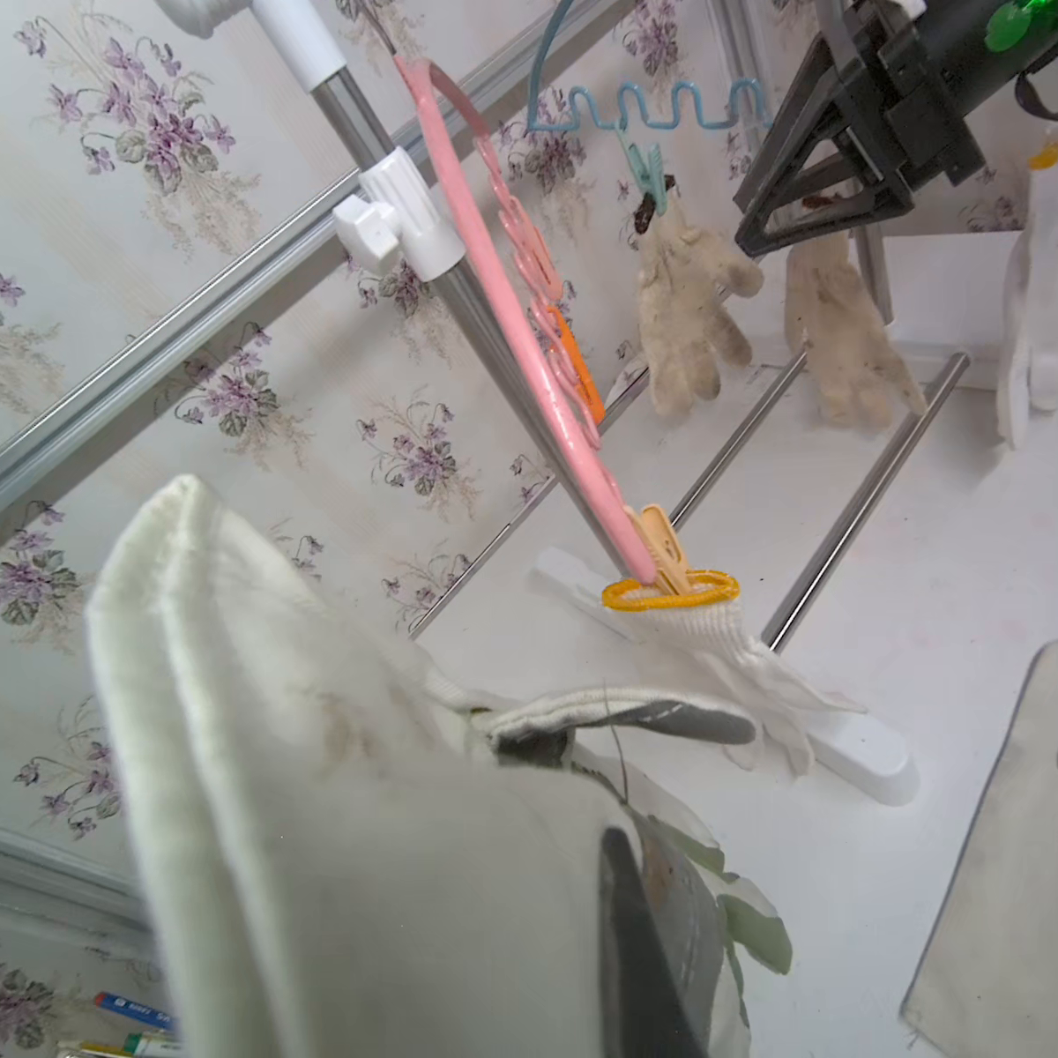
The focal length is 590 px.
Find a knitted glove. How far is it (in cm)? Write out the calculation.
Location: (836, 324)
Opposite edges: (807, 354), (881, 319)
Size in the image = sqrt((881 - 807)**2 + (354 - 319)**2) = 82 px
Real size ~ 7.3 cm
Distance from the camera = focal length * real size / size in the image = 590 * 7.3 / 82 = 52.5 cm
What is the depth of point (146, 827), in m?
0.061
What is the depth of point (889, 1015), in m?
0.324
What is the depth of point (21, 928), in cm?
54.8
